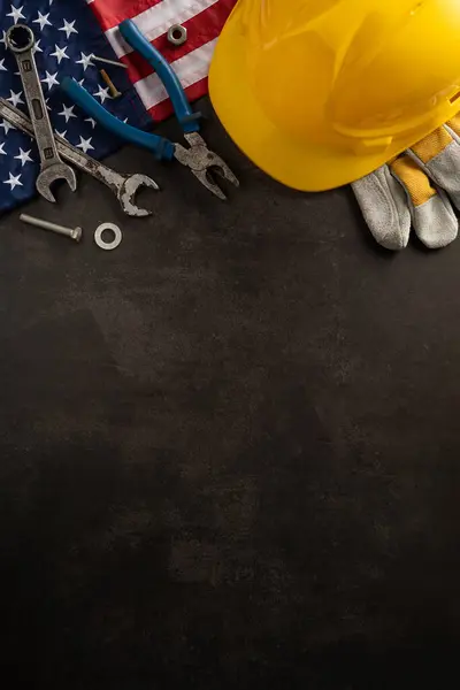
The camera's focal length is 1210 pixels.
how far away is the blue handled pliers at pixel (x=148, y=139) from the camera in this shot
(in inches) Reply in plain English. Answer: The camera sees the blue handled pliers at pixel (x=148, y=139) at a depth of 42.7 in.
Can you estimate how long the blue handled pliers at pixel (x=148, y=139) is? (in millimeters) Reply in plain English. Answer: At its longest, the blue handled pliers at pixel (x=148, y=139) measures roughly 180 mm.
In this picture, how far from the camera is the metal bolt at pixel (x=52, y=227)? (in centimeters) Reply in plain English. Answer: In this image, the depth of the metal bolt at pixel (x=52, y=227) is roughly 110.0 cm.
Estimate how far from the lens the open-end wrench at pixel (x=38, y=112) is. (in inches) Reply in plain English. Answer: Looking through the camera, the open-end wrench at pixel (x=38, y=112) is about 42.7 in away.
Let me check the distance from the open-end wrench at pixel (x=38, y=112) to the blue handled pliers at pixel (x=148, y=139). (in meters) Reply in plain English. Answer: The real-world distance between the open-end wrench at pixel (x=38, y=112) and the blue handled pliers at pixel (x=148, y=139) is approximately 0.102 m.
